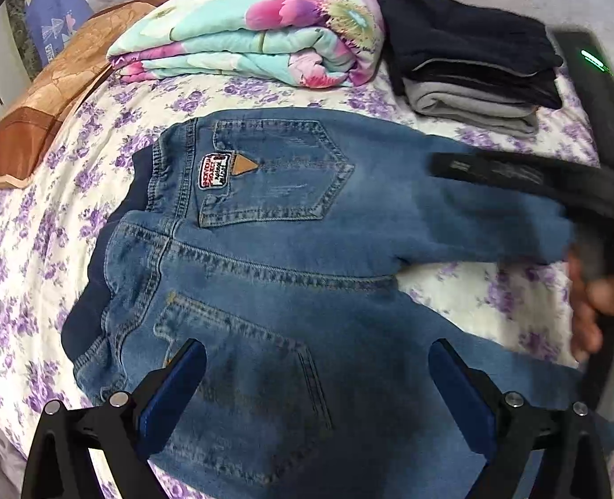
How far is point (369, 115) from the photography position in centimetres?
27.4

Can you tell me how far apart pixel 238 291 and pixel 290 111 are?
0.576ft

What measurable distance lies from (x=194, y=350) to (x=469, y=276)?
0.22m

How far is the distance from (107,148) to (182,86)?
0.13m

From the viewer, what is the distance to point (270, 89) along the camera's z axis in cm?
29.7

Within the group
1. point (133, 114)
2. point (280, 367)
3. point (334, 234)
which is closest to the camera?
point (280, 367)

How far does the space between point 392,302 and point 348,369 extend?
55 millimetres

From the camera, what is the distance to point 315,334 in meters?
0.16

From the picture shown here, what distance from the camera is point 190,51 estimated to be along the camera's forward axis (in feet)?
0.94

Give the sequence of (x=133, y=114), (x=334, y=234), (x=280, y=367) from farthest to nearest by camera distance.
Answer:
(x=133, y=114)
(x=334, y=234)
(x=280, y=367)

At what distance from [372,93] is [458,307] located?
255 mm

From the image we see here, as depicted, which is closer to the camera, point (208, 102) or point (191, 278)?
point (191, 278)

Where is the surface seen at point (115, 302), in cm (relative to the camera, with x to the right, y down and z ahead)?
(-13.9, 3.6, 16.1)

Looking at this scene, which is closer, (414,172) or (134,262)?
(134,262)

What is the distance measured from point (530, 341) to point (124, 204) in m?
0.40

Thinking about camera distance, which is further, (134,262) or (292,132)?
(292,132)

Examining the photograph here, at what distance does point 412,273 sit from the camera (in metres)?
0.21

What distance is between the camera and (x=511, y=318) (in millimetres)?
192

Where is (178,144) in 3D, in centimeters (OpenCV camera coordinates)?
(-12.3, -10.2, 22.8)

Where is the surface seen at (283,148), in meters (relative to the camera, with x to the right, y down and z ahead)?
(-0.021, -0.090, 0.232)

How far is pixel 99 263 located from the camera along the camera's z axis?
17.3 centimetres

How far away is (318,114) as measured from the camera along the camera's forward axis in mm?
240

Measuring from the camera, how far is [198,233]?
188mm
